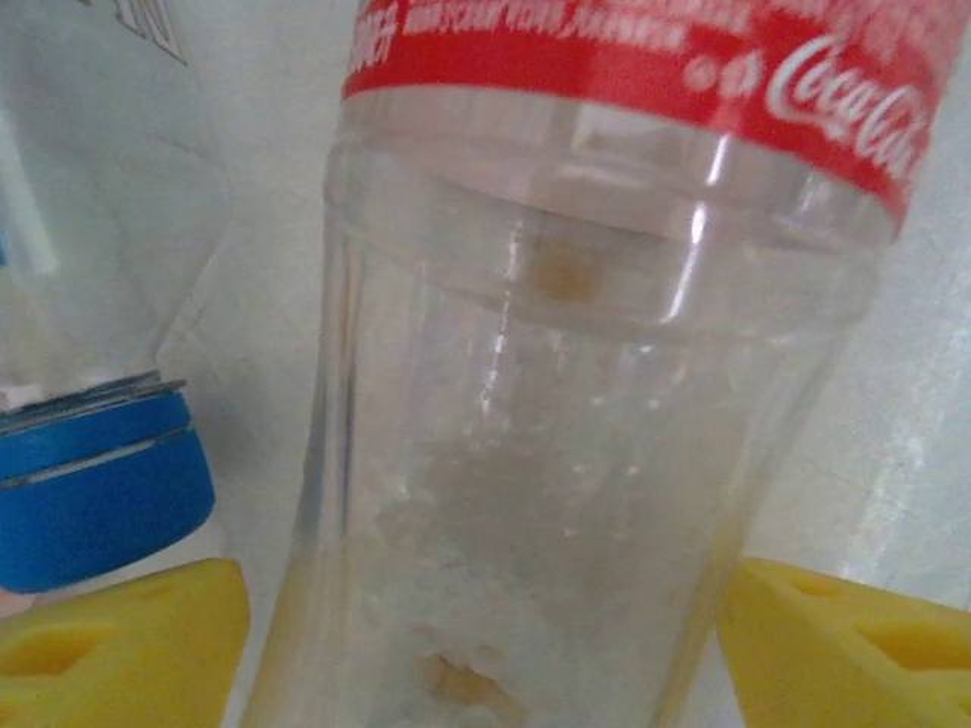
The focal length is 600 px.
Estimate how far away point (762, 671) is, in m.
0.081
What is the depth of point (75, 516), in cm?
7.6
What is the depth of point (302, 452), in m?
0.113
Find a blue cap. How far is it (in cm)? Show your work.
Position in the image: (99, 499)
Opposite edges: (66, 396), (117, 568)
Size in the image = sqrt((117 - 66)**2 + (568 - 396)**2) = 179 px
Real size ~ 2.4 cm
Depth = focal length * real size / size in the image = 600 * 2.4 / 179 = 8.0 cm
